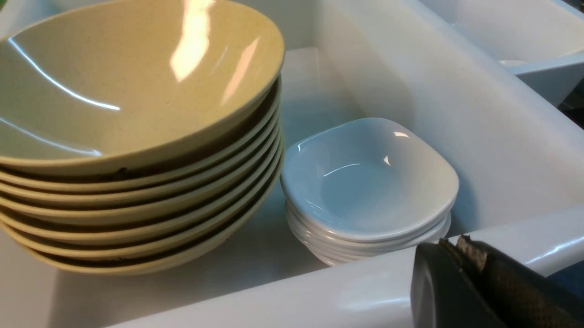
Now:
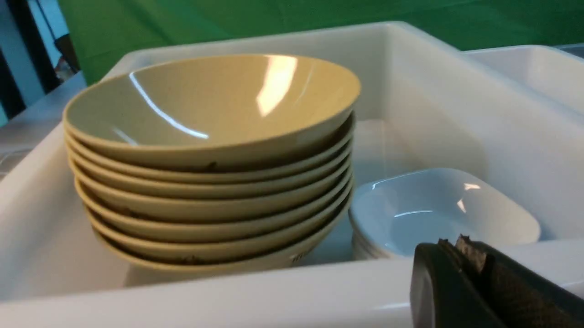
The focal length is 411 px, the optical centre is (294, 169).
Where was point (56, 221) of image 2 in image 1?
out of view
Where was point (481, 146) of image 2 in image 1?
[408, 91]
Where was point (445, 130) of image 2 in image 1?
[375, 70]
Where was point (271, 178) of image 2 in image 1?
[191, 174]
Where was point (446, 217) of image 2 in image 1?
[374, 170]
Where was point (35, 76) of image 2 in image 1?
out of view
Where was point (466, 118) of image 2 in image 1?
[394, 60]
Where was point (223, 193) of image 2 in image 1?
[141, 198]
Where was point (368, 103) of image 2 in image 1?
[298, 33]
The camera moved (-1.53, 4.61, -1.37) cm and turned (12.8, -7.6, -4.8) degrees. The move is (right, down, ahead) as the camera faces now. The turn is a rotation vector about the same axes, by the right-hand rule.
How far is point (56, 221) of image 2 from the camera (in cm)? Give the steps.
Match in image 1: out of view, so can't triangulate
Estimated depth ≈ 28.2 cm
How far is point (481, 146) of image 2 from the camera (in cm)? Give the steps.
Match in image 1: (408, 91)
Lens distortion: small
With the camera's turn undone = (408, 91) rotated by (-12.8, 7.6, 4.8) degrees = (470, 195)
Disparity in y = 195 - 146 = 49 px
Pixels from centre = 195 - 169 = 26 px
Depth = (focal length · move down - pixels from centre · move ahead) / disparity = (411 · 4.61 - 26 · (-1.37)) / 49 = (1894.71 - (-35.62)) / 49 = 1930.33 / 49 = 39.4 cm
